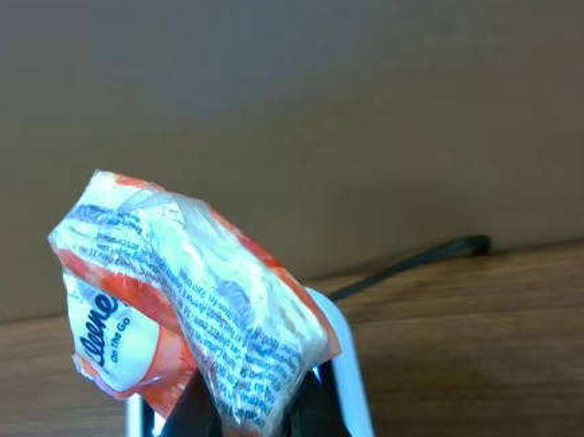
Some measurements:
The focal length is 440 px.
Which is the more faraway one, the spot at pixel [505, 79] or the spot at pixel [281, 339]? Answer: The spot at pixel [505, 79] is deeper.
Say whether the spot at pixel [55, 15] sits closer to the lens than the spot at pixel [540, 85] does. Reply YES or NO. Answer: YES
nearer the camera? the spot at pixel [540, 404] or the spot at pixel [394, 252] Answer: It looks like the spot at pixel [540, 404] is nearer.
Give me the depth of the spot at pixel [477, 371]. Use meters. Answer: Around 0.227 meters.
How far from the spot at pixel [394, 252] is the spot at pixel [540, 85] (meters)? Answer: My estimate is 0.118 meters.
